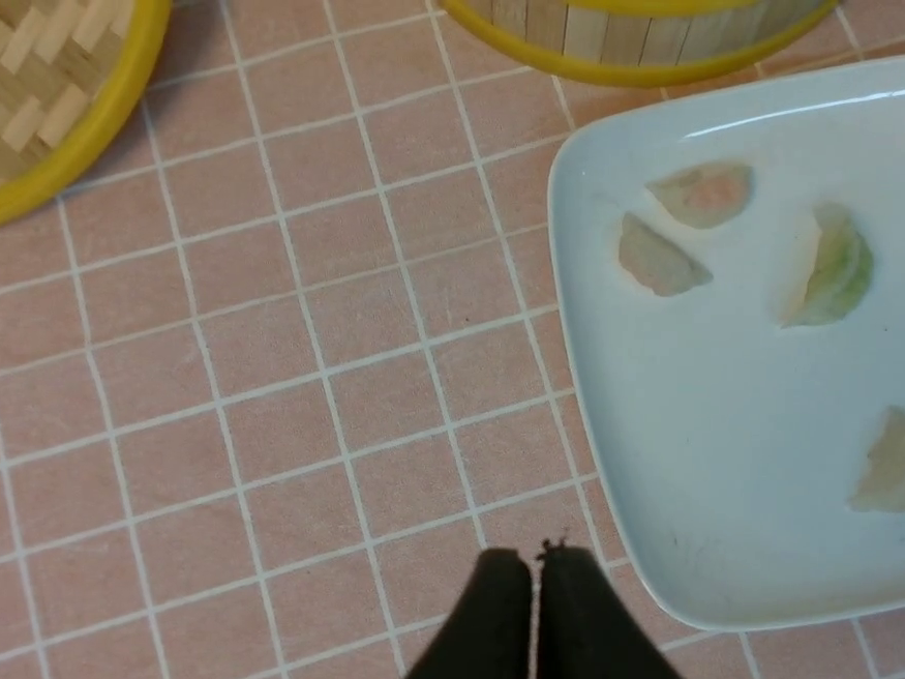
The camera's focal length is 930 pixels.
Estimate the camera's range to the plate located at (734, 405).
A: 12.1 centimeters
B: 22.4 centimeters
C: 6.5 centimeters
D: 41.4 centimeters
D: 41.4 centimeters
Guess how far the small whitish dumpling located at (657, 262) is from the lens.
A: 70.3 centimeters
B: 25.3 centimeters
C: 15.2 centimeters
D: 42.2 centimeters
D: 42.2 centimeters
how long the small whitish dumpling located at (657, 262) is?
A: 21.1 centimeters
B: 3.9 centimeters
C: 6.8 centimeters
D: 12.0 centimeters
B: 3.9 centimeters
